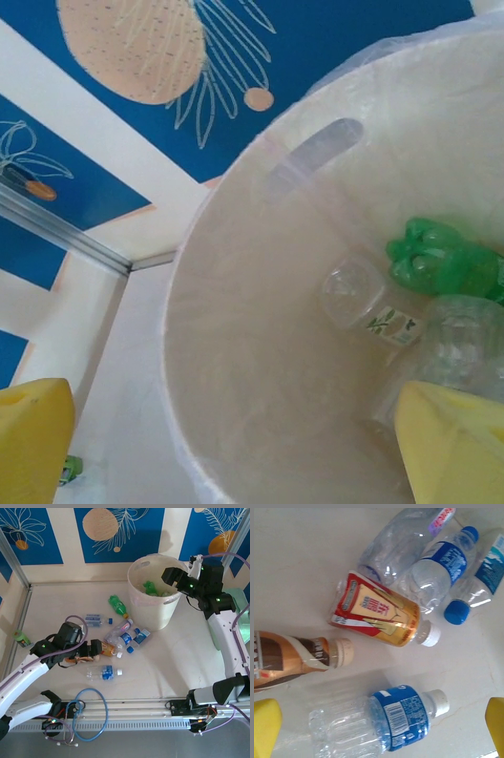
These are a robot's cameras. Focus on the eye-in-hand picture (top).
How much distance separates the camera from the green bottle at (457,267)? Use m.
Roughly 0.336 m from the viewpoint.

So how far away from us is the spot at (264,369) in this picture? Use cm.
Roughly 31.4 cm from the viewpoint.

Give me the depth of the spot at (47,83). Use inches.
Looks like 20.7 in.

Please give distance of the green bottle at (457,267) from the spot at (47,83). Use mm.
approx 529 mm

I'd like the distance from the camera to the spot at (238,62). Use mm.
453 mm or so.

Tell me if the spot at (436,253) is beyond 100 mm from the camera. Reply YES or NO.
YES

